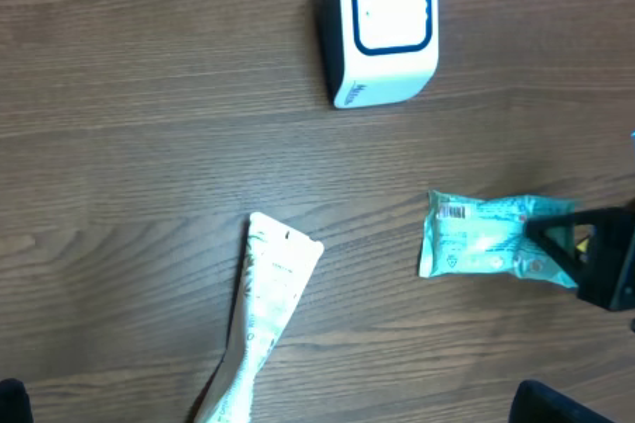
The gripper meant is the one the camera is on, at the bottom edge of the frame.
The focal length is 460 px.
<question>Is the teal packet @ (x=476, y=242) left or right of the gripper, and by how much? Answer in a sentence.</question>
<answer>The left/right displacement of the teal packet @ (x=476, y=242) relative to the tool tip is 19.9 centimeters right.</answer>
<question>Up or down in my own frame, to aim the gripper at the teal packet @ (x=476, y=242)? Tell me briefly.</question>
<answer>The gripper should go down.</answer>
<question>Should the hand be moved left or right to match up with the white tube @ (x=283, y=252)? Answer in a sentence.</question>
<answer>Compared with the jaws, the white tube @ (x=283, y=252) is off to the right.</answer>
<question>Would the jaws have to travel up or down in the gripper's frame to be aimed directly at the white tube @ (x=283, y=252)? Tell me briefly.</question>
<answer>Go down.</answer>
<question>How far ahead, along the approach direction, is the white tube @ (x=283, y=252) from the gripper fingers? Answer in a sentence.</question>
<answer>In the gripper's forward direction, the gap from the tips to the white tube @ (x=283, y=252) measures 28.1 centimeters.</answer>
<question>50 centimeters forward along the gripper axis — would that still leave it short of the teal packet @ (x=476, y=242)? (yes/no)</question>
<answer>no</answer>
